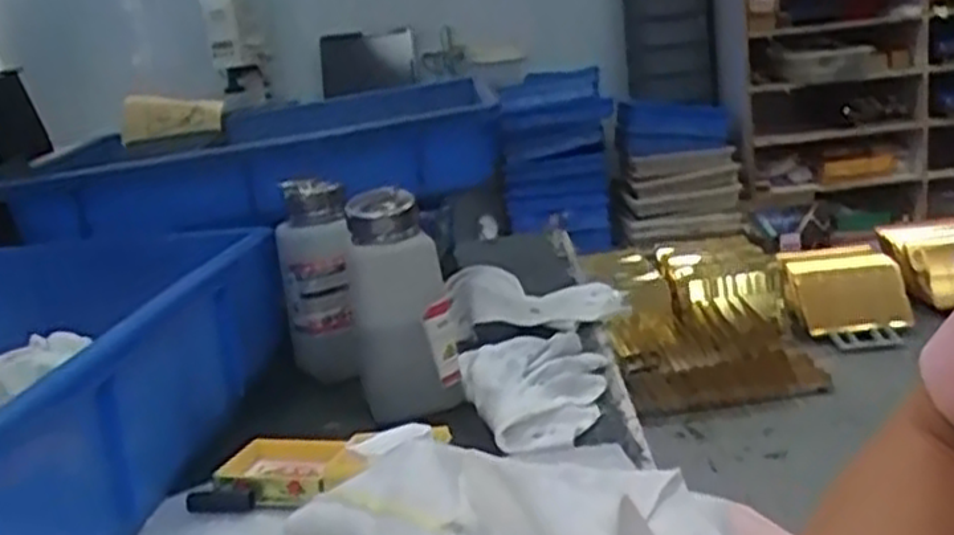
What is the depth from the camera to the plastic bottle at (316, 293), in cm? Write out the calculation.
Opposite edges: (310, 178), (323, 382)
True size across the view ≈ 13.4 cm
Apparent size = √((323 − 310)² + (382 − 178)²) = 204 px
Focal length ≈ 930 px
Depth = focal length × true size / apparent size = 930 × 13.4 / 204 = 61.1 cm
